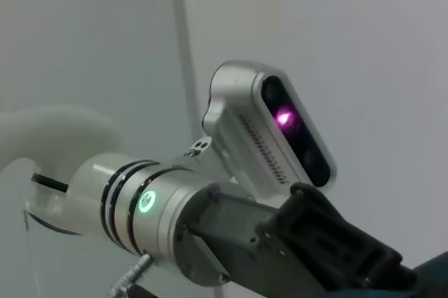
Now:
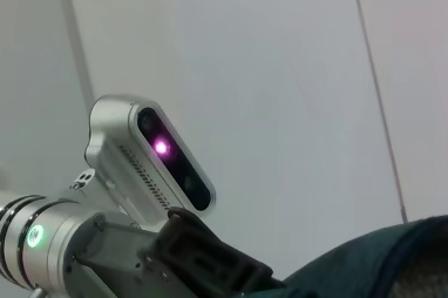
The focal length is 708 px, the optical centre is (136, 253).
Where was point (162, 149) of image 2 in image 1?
[284, 120]
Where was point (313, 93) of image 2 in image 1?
[439, 76]
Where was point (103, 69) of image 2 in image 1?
[209, 37]
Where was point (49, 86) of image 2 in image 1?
[151, 51]
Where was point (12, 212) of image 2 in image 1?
[124, 177]
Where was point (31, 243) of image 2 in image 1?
[142, 208]
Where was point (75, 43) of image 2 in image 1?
[182, 9]
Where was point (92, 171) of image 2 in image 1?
[208, 139]
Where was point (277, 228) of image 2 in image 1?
[381, 215]
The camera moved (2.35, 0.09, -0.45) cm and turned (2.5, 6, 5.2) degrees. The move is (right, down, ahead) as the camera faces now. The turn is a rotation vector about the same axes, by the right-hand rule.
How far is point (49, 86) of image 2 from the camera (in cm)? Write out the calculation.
Same point in image 1: (151, 51)
Lens distortion: small
Corrected for the turn = (151, 51) rotated by (-2.5, -6, -5.2) degrees = (60, 86)
Disparity in x = 60 - 49 = 11 px
Pixels from centre = 60 - 136 = -76 px
Depth = (focal length * move right - pixels from centre * move ahead) / disparity = (708 * 2.35 - (-76) * (-0.45)) / 11 = (1663.8 - 34.2) / 11 = 1629.6 / 11 = 148.1 cm
